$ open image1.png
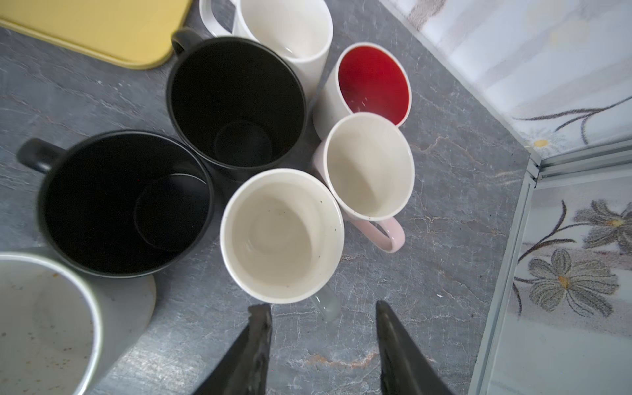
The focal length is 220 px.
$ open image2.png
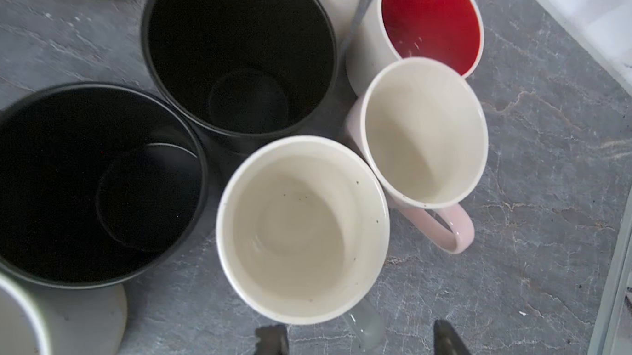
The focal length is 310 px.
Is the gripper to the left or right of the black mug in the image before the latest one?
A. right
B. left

A.

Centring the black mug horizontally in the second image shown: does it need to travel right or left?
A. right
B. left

A.

